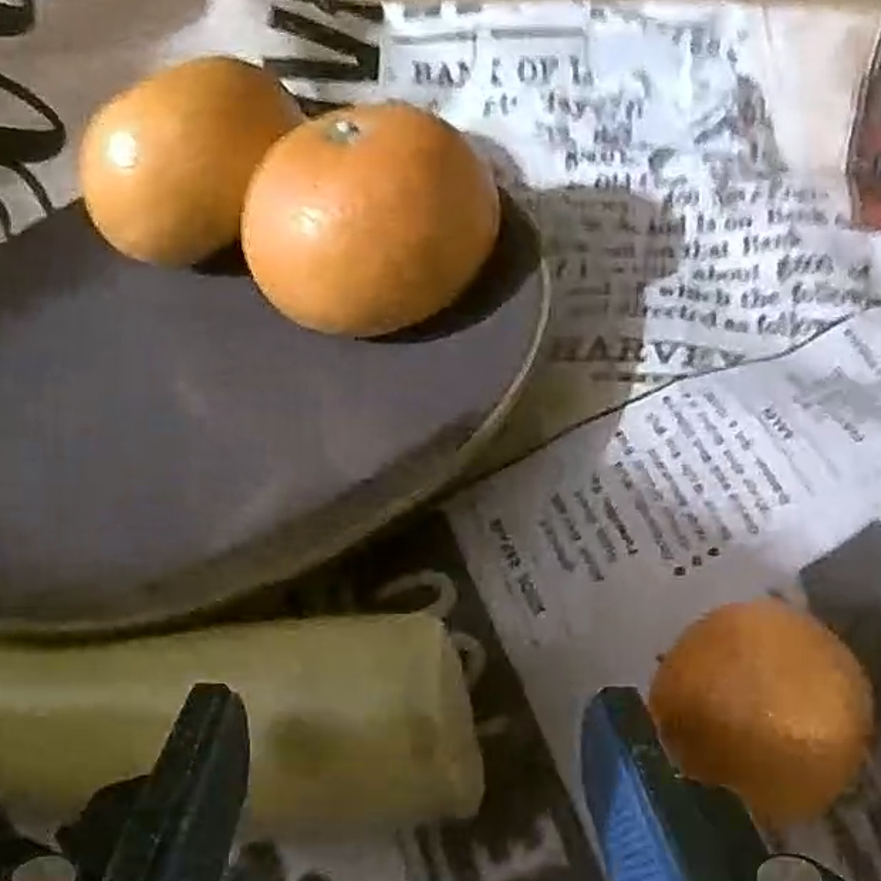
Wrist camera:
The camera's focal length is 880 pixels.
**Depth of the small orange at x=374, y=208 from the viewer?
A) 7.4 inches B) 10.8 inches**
A) 7.4 inches

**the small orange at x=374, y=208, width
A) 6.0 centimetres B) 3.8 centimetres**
A) 6.0 centimetres

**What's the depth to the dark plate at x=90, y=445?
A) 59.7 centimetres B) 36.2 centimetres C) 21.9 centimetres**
C) 21.9 centimetres

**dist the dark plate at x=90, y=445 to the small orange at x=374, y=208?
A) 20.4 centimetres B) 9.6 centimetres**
B) 9.6 centimetres

